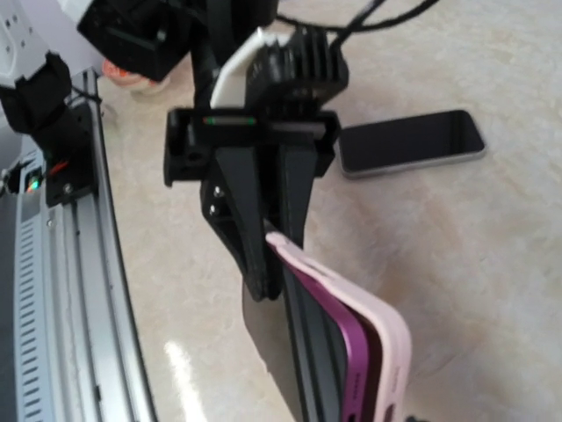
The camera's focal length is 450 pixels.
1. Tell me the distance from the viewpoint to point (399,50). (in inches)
22 inches
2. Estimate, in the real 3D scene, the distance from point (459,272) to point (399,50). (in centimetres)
34 centimetres
